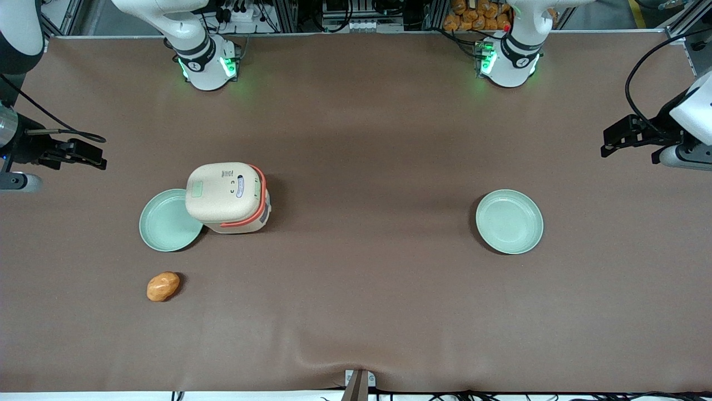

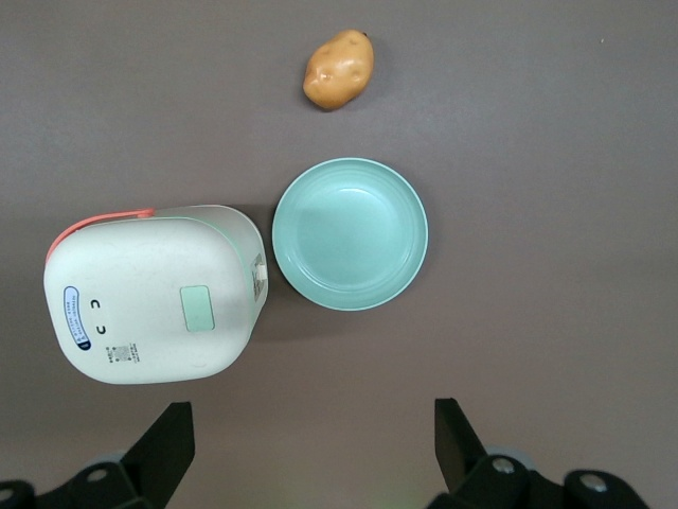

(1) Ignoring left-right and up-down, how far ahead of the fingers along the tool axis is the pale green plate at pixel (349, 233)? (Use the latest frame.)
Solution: ~39.5 centimeters
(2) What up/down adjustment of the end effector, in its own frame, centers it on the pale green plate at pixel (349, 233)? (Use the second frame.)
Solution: Up by 3.1 centimeters
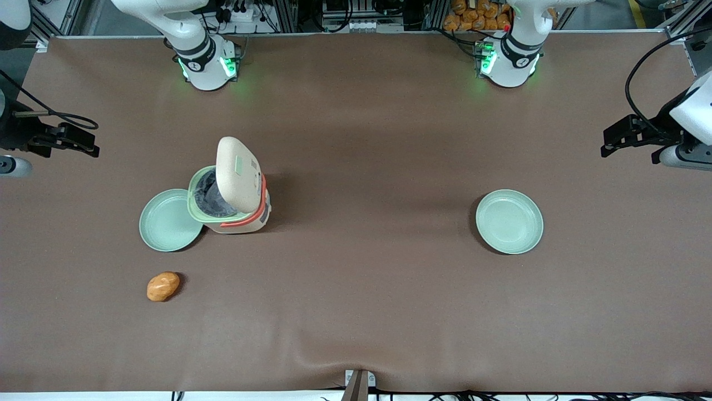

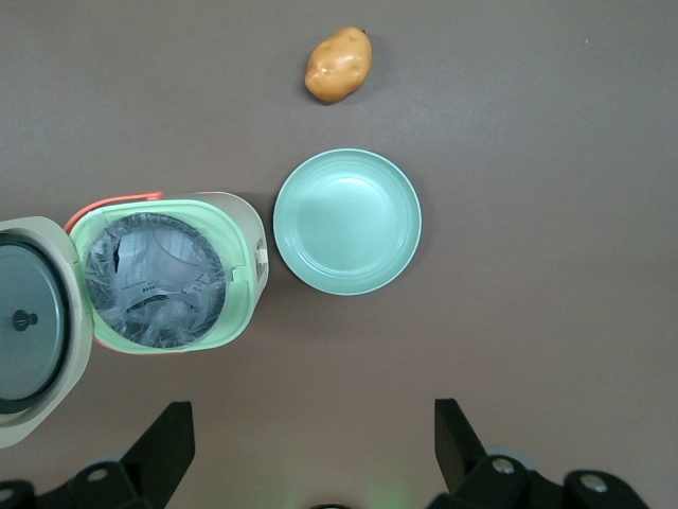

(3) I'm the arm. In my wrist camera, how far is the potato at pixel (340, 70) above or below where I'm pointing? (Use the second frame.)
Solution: Up by 21.8 centimeters
